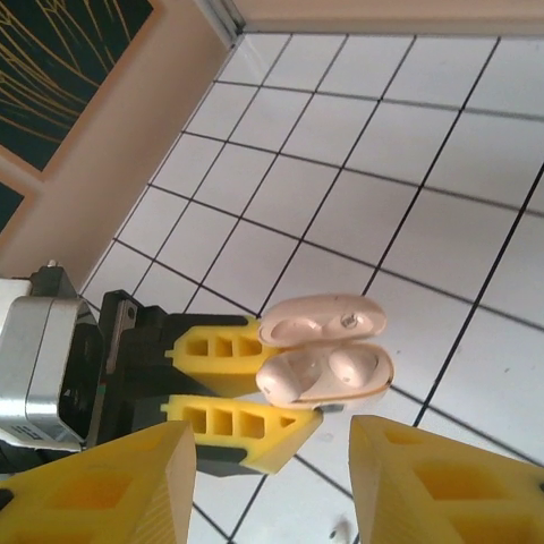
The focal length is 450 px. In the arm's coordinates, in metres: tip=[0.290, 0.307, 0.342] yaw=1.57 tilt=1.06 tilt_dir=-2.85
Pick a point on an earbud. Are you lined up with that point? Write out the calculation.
Earbud: pixel (353, 365)
Where the gripper would land, going straight down: (461, 506)
Gap right in the picture ≈ -0.002 m
Gap up in the picture ≈ 0.040 m
Picture right, in the arm's axes = (cos(yaw), sin(yaw)) = (cos(1.57), sin(1.57)) = (0.001, 1.000)
Picture up, in the arm's axes = (-sin(yaw), cos(yaw)) = (-1.000, 0.001)
Move = gap right × picture right + gap up × picture up = -0.002 × (0.001, 1.000) + 0.040 × (-1.000, 0.001) = (-0.040, -0.002) m
Target = tip + move = (0.290, 0.307) + (-0.040, -0.002) = (0.250, 0.305) m
Distance to move = √((-0.040)² + (-0.002)²) = 0.040 m
Lined up (within 0.02 m)? 0.040 ≥ 0.02, so no
